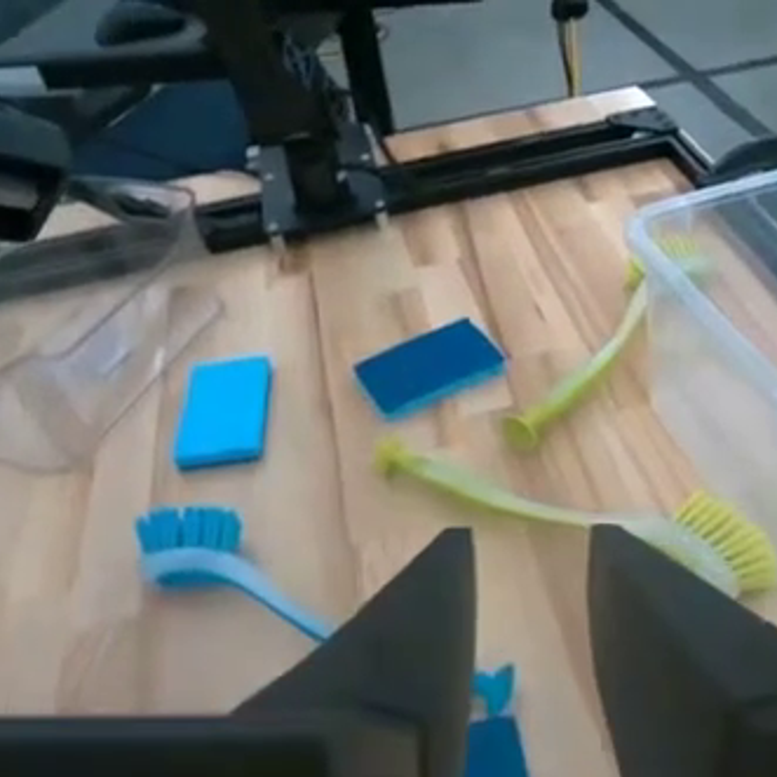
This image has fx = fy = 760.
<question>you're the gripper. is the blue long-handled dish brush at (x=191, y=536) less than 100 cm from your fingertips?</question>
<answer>yes</answer>
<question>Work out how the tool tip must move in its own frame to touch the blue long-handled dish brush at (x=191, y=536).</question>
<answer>18.3 cm left / 17.8 cm down / 32.9 cm forward</answer>
